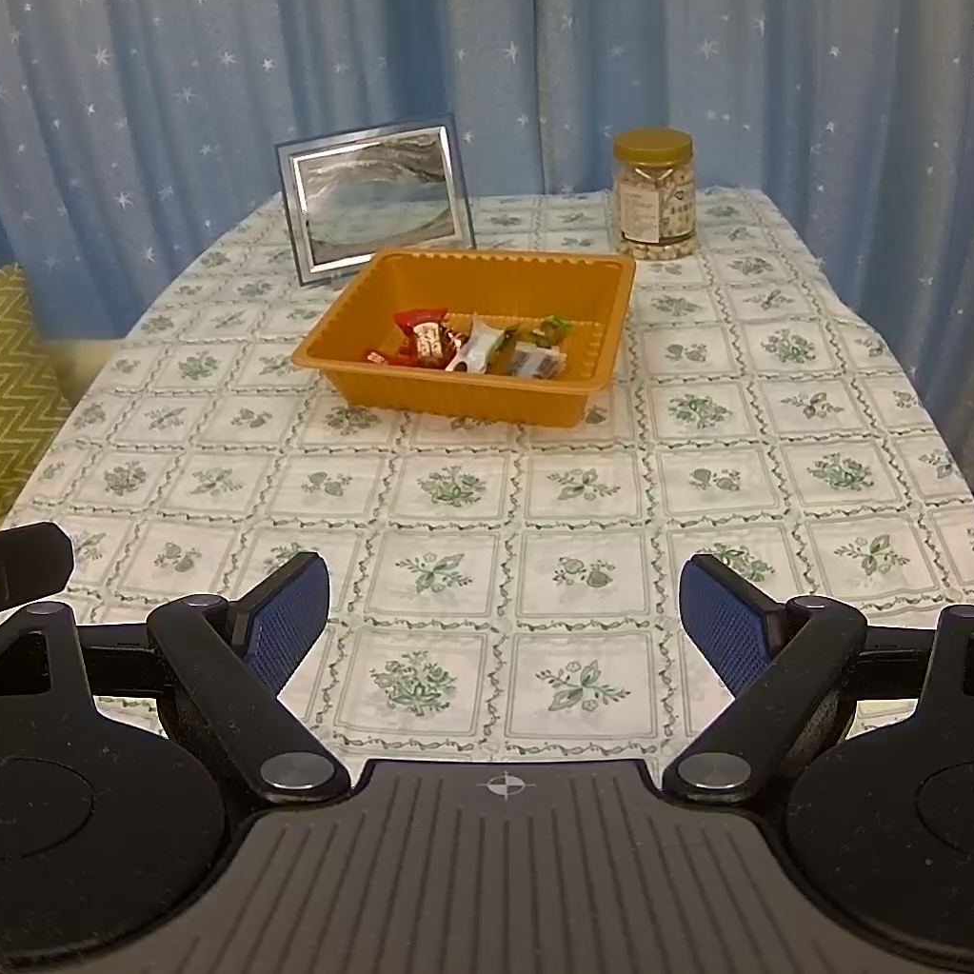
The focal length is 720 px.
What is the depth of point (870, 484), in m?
0.490
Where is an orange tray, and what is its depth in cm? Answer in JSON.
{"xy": [452, 399], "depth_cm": 58.9}
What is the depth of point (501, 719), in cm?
37.5
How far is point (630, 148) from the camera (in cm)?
76.9
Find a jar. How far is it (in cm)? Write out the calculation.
Position in the image: (652, 196)
Endpoints: (613, 195), (694, 192)
Span in the image = √((694 - 613)² + (195 - 192)²) = 81 px
Actual span ≈ 9.5 cm
Distance = focal length · actual span / span in the image = 720 · 9.5 / 81 = 84.4 cm
